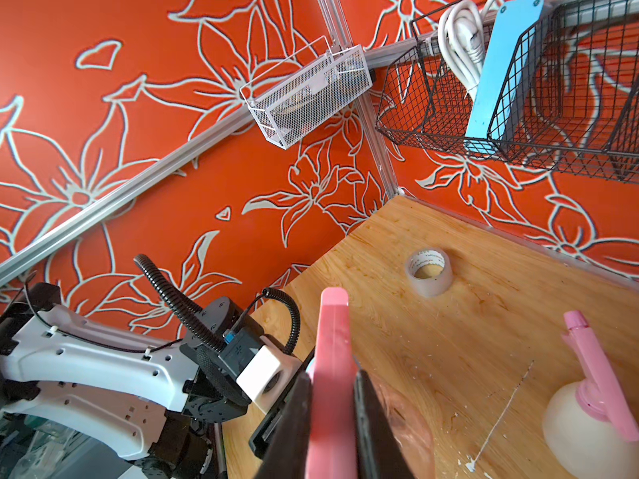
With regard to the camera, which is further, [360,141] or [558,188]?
[360,141]

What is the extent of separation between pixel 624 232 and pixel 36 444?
140.0 cm

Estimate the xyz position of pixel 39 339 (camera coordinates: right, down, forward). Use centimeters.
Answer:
(-30.6, 10.2, 31.4)

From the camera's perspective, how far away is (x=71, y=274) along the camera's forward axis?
24.86 inches

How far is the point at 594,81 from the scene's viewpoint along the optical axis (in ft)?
1.05

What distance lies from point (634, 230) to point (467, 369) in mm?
321

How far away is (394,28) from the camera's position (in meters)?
0.54

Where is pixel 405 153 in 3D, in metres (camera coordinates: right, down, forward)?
(0.249, -0.233, 0.757)

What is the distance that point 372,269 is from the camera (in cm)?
69.7

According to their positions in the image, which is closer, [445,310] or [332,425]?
[332,425]

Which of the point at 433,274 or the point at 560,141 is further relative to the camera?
the point at 433,274

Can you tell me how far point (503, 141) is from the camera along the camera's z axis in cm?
29.9

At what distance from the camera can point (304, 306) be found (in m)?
0.72

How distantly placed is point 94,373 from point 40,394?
0.254 feet

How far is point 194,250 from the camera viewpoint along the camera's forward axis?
28.51 inches

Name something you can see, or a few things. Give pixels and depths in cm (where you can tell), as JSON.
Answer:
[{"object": "tape roll", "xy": [429, 272]}, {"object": "white bottle", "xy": [588, 432], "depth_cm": 24.7}]

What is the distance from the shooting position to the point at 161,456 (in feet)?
1.45

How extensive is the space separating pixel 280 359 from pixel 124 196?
579 millimetres
